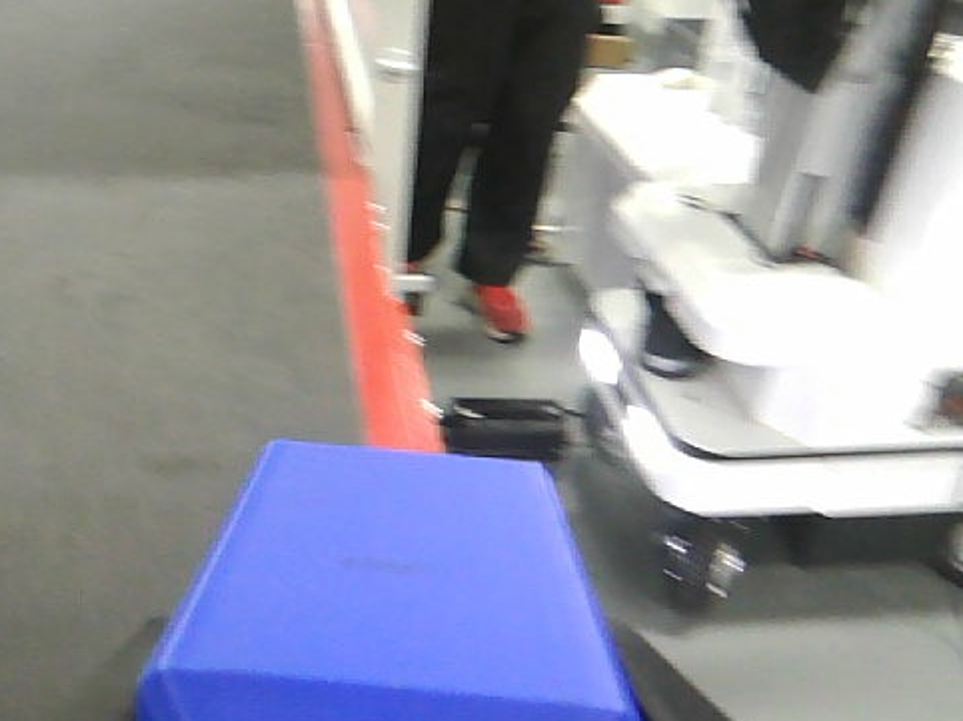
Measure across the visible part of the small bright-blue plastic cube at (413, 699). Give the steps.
Physical span ~ 4.4 cm
Edges: (138, 699), (630, 699)
Apparent span = 630 - 138 = 492 px
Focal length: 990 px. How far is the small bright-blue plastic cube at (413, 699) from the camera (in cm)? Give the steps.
Distance = focal length * physical span / apparent span = 990 * 4.4 / 492 = 8.9 cm
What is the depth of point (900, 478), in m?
1.461
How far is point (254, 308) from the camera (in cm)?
64.4
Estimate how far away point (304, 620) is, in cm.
9.7
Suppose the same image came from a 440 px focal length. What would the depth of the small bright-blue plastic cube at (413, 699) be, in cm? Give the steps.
Distance = focal length * physical span / apparent span = 440 * 4.4 / 492 = 3.9 cm
